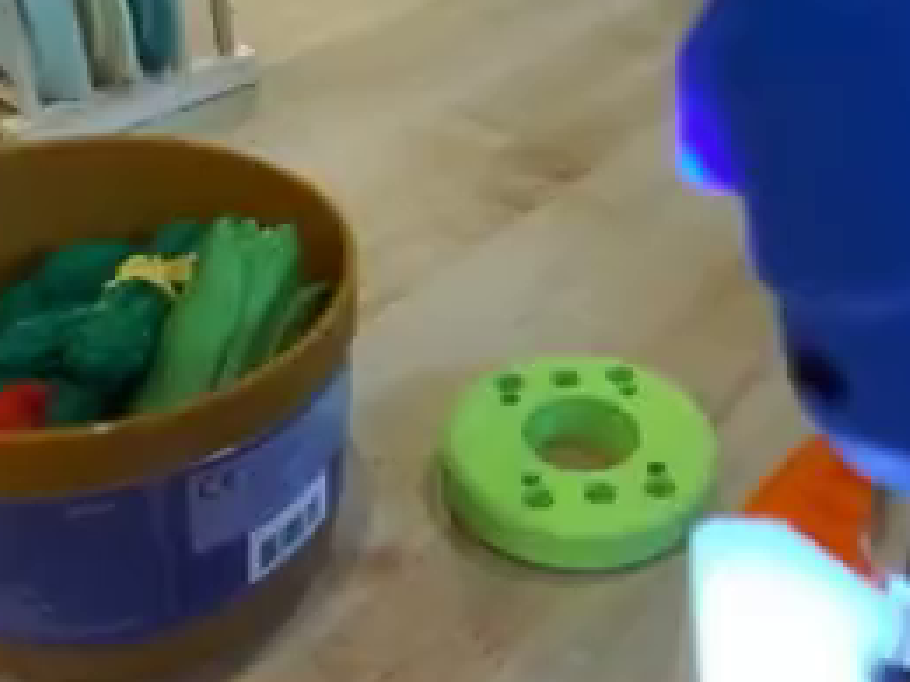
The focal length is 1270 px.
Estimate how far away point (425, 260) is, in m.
0.522
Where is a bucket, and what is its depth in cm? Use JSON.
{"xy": [92, 543], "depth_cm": 29.1}
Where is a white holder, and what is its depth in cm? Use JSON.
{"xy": [145, 99], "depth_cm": 58.4}
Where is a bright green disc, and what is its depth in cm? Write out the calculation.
Pixel: (582, 438)
Opposite edges: (442, 463), (712, 463)
Size in the image = 712 - 442 = 270 px
True size ≈ 8.5 cm
Distance from the camera = focal length * true size / size in the image = 1270 * 8.5 / 270 = 40.0 cm
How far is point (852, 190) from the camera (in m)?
0.119
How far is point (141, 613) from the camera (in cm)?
31.2
